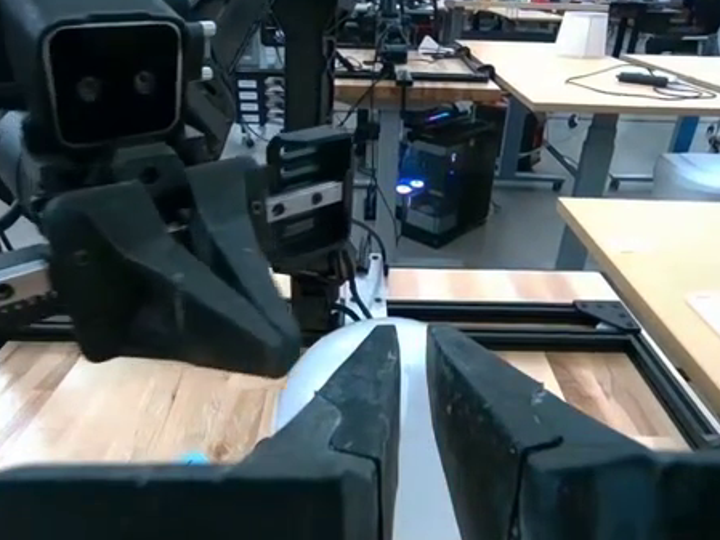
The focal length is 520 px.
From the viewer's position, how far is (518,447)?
0.205 ft

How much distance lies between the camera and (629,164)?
292.7 cm

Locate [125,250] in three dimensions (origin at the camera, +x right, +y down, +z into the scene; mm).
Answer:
(-70, -6, 155)

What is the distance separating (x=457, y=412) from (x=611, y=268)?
776 millimetres

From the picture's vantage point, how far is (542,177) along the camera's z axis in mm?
2941

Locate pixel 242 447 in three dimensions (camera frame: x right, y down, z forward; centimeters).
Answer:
(-10.4, 15.8, 46.4)

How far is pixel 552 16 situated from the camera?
3.128 meters

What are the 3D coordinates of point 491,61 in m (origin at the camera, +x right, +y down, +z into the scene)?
(0.546, -0.866, 2.151)

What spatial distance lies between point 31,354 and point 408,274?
0.457 meters

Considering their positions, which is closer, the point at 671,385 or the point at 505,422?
the point at 505,422

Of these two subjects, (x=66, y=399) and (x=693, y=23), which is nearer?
(x=66, y=399)

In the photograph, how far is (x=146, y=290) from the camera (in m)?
0.163

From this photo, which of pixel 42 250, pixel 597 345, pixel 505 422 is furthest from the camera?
pixel 597 345

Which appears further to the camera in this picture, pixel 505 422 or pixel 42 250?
pixel 42 250

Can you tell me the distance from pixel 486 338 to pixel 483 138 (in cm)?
191.5

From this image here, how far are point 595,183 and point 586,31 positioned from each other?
870 millimetres

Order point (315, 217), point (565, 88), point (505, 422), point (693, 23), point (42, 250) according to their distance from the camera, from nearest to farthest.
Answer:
point (505, 422), point (42, 250), point (315, 217), point (565, 88), point (693, 23)

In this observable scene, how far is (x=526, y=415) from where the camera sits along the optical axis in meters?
0.067

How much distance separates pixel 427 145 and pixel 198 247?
2098mm

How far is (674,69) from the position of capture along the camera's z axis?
215.3 cm

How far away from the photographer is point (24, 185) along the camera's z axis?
187 mm

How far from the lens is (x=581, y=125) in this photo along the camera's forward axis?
3.504 metres

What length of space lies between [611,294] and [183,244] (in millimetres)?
634
